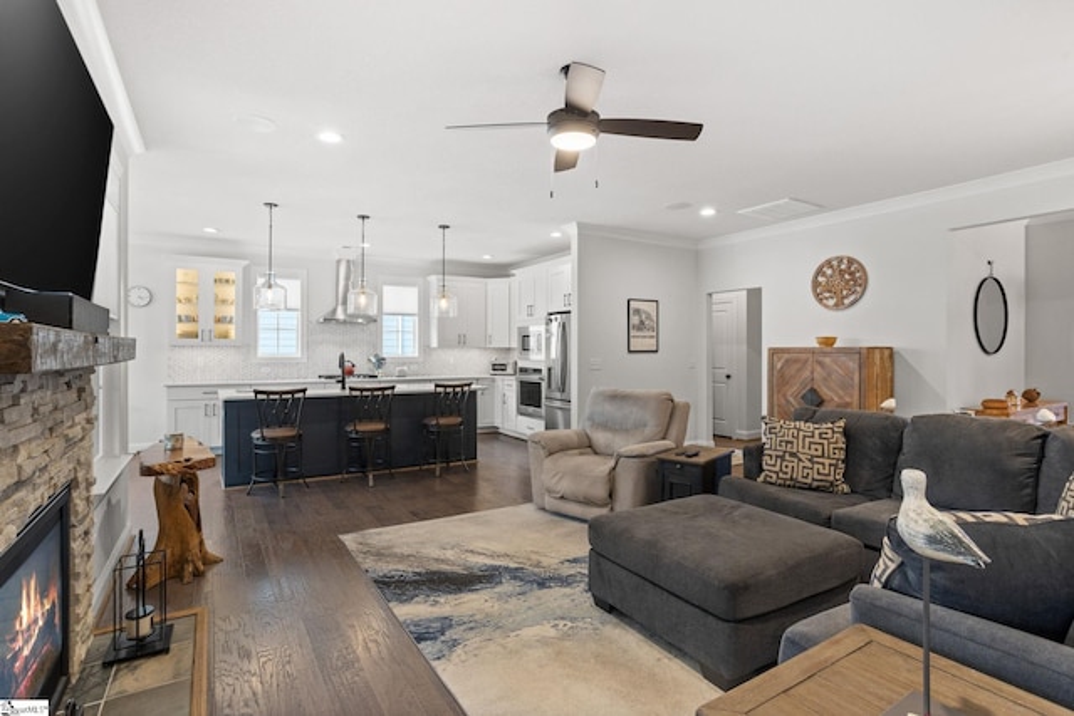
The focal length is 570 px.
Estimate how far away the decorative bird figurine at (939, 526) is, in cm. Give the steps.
Edges: (905, 469), (981, 568)
True span ≈ 23.3 cm
Span in the image = sqrt((981 - 905)^2 + (568 - 469)^2) = 125 px
Depth = focal length * true span / span in the image = 570 * 23.3 / 125 = 106.2 cm
